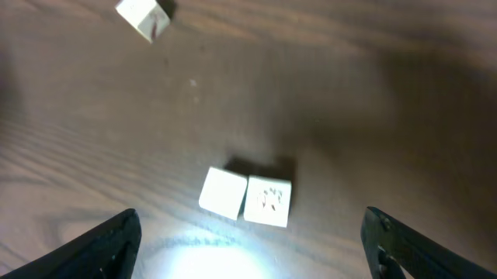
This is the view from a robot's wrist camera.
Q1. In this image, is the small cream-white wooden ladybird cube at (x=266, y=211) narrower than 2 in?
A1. yes

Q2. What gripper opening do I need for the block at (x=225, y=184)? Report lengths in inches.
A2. Just about 1.2 in.

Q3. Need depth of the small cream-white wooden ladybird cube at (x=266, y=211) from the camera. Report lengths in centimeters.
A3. Somewhere near 17.8 cm.

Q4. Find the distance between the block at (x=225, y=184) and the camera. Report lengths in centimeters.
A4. Its depth is about 18.6 cm.

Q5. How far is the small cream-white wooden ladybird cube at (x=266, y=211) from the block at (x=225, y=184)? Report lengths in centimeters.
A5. Looks like 3.5 cm.

